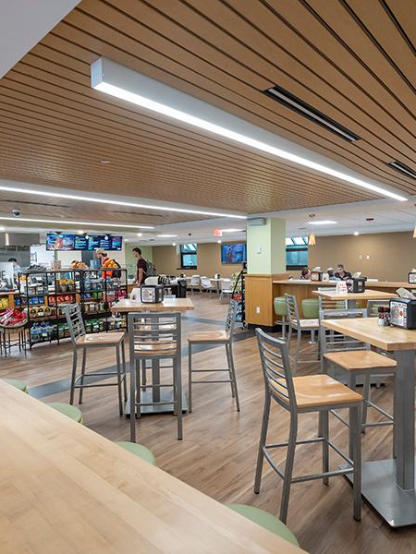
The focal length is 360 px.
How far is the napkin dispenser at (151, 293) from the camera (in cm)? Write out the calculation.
Endpoints: (140, 294), (163, 294)
Physical span ≈ 25.2 cm
Span in pixels = 163 - 140 = 23 px
Depth = focal length · physical span / span in pixels = 360 · 25.2 / 23 = 394.4 cm
